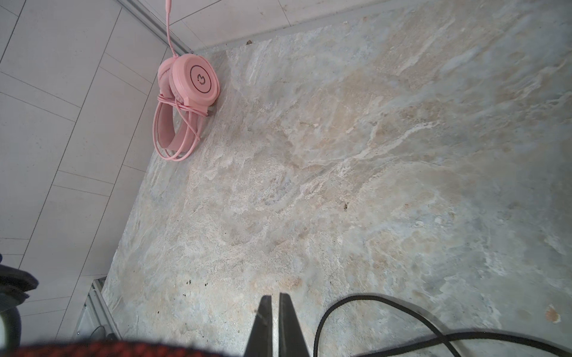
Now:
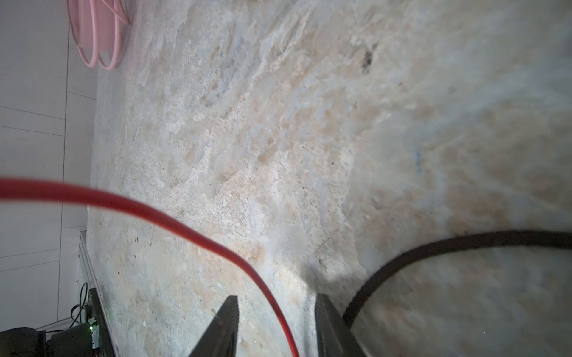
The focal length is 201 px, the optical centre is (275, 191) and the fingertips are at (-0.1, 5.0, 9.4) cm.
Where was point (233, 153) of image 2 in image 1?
[283, 231]
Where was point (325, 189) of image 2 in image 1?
[332, 251]
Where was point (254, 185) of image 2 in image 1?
[296, 248]
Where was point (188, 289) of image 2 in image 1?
[244, 311]
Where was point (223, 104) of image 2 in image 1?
[277, 206]
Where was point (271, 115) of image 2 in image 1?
[306, 217]
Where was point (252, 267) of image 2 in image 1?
[295, 289]
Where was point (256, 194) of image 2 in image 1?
[297, 252]
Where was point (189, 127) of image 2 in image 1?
[251, 212]
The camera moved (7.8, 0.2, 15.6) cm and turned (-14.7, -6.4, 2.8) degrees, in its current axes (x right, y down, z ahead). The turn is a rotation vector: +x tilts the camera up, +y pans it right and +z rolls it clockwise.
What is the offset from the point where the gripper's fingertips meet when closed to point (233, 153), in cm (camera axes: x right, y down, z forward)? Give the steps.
Match in image 1: (283, 231)
Lens distortion: small
Corrected for the turn = (283, 231) rotated by (14.7, 6.4, -2.8) degrees = (306, 178)
Shift in x = 306 - 233 = 73 px
Pixels from centre = 306 - 275 = 31 px
Depth = (focal length * move right - pixels from centre * move ahead) / shift = (201 * 7.8 - 31 * 15.6) / 73 = (1567.8 - 483.6) / 73 = 1084.2 / 73 = 14.9 cm
Right of the camera = (x - centre x) * depth / focal length = (233 - 275) * 14.9 / 201 = -3.1 cm
Down from the camera = (y - centre y) * depth / focal length = (153 - 191) * 14.9 / 201 = -2.8 cm
From the fingertips = (right, down, depth) - fingertips = (-3.1, -2.8, 14.9) - (-0.1, 5.0, 9.4) = (-3.0, -7.8, 5.5) cm
If I closed now, would that point be between the fingertips? no
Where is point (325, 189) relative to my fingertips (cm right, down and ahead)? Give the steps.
Match in image 1: (332, 251)
Lens distortion: small
Corrected for the turn = (332, 251) rotated by (14.7, 6.4, -2.8) degrees = (356, 196)
Shift in x = 356 - 325 = 31 px
Pixels from centre = 356 - 275 = 81 px
Depth = (focal length * move right - pixels from centre * move ahead) / shift = (201 * 7.8 - 81 * 15.6) / 31 = (1567.8 - 1263.6) / 31 = 304.2 / 31 = 9.8 cm
Right of the camera = (x - centre x) * depth / focal length = (325 - 275) * 9.8 / 201 = 2.4 cm
Down from the camera = (y - centre y) * depth / focal length = (189 - 191) * 9.8 / 201 = -0.1 cm
From the fingertips = (right, down, depth) - fingertips = (2.4, -0.1, 9.8) - (-0.1, 5.0, 9.4) = (2.5, -5.1, 0.4) cm
If I closed now, would that point be between the fingertips? no
